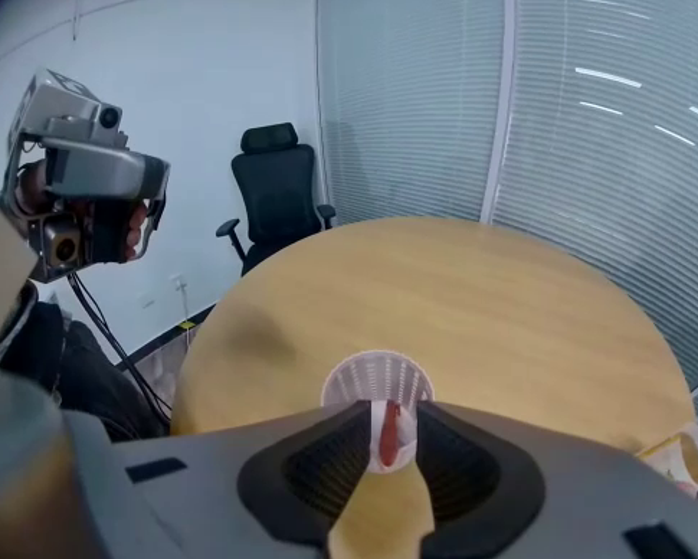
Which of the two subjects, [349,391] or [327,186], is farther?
[327,186]

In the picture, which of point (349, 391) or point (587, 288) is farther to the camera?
point (587, 288)

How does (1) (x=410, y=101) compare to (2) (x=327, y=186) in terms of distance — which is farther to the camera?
(2) (x=327, y=186)

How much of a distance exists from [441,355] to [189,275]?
170.0 cm

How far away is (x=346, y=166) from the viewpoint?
4.079ft

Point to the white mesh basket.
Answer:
[376,378]

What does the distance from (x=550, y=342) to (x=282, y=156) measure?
5.178ft

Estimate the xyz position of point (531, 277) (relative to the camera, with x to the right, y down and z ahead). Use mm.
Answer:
(420, -11, 394)

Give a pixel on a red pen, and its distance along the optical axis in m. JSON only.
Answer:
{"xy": [389, 438], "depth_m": 0.131}

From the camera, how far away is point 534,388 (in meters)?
0.20

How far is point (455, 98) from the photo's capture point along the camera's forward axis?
23.96 inches

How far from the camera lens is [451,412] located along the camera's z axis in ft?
0.26

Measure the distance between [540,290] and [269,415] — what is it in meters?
0.54

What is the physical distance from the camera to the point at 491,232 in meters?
0.61

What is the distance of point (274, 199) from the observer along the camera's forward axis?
138.1 centimetres

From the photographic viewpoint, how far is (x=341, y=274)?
47.5cm

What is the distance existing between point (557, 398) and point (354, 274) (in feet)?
1.38

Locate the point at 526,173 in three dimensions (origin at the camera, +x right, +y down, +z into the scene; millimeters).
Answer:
(568, -369, 537)

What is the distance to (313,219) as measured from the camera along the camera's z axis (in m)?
1.49
